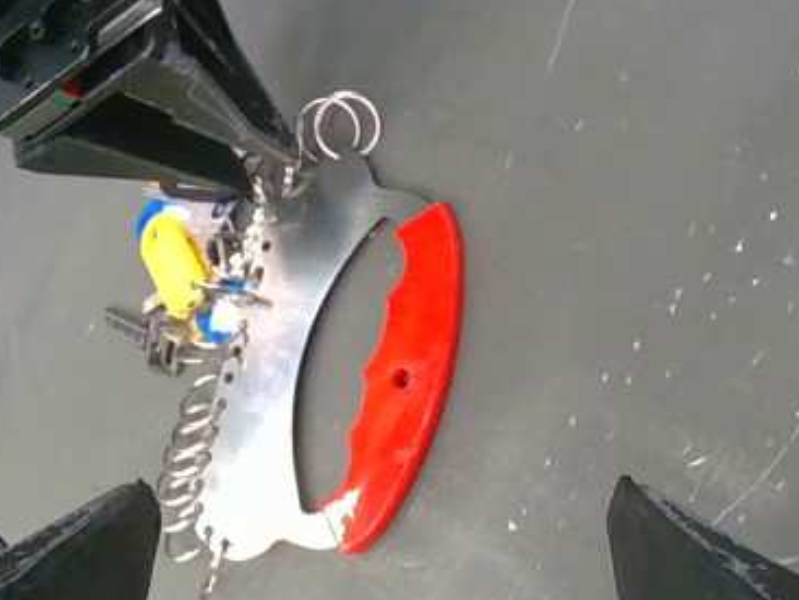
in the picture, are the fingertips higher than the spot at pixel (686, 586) yes
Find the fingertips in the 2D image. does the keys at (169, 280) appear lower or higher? higher
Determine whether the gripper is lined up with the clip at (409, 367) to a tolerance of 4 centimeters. no
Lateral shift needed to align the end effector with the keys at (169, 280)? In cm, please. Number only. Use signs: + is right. -8.6
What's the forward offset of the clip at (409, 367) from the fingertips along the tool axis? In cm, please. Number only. 10.2
